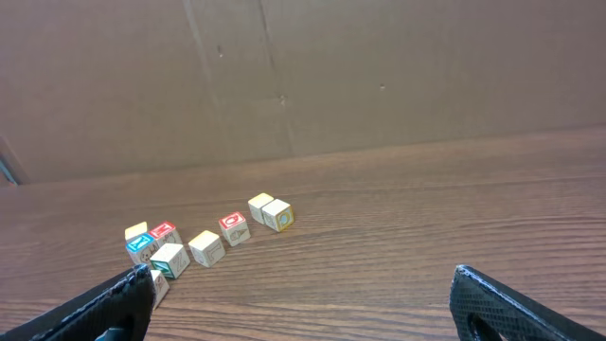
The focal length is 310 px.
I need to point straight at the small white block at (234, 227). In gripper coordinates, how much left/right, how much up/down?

0.089 meters to the left and 0.169 meters down

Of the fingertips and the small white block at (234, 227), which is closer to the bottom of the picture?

the fingertips

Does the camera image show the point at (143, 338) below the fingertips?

yes

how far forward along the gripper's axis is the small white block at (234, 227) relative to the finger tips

0.267 meters

